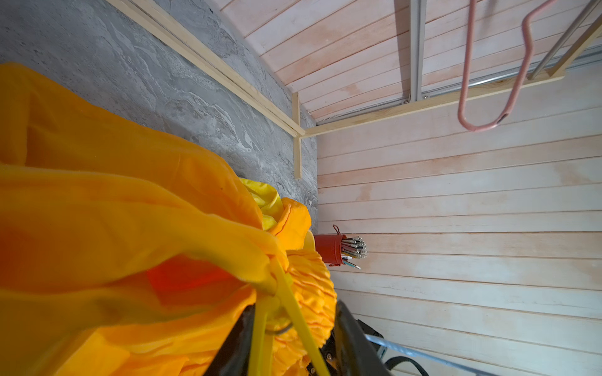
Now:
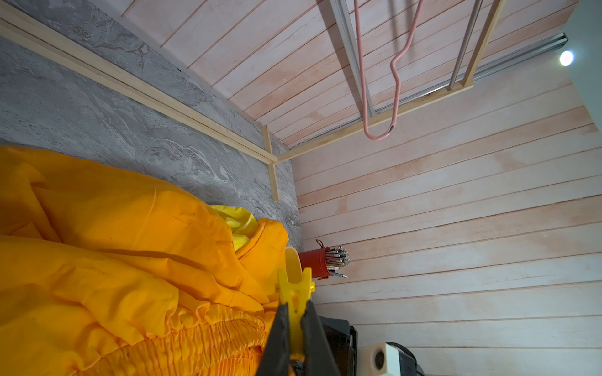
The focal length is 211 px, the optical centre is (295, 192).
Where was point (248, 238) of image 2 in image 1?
[275, 220]
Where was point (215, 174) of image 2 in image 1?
[239, 141]
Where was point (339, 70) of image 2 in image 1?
[393, 36]
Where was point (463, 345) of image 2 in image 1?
[470, 357]
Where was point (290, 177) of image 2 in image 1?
[313, 154]
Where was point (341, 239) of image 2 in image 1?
[358, 228]
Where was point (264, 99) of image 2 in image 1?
[299, 61]
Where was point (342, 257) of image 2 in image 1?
[360, 248]
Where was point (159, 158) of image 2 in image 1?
[182, 113]
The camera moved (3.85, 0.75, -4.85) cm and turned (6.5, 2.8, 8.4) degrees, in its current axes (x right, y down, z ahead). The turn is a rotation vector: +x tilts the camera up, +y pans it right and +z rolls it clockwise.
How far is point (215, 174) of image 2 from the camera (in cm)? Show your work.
Same point in image 1: (239, 141)
Lens distortion: small
Without the rotation = (239, 141) rotated by (-6.5, -2.8, -8.4) degrees = (224, 174)
Shift in x = 224 − 215 = 9 px, too small to triangulate
Estimated depth ≈ 50.4 cm
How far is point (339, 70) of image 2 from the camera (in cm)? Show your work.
Same point in image 1: (393, 36)
Lens distortion: small, but non-square pixels can throw off triangulation
Estimated depth ≈ 64.8 cm
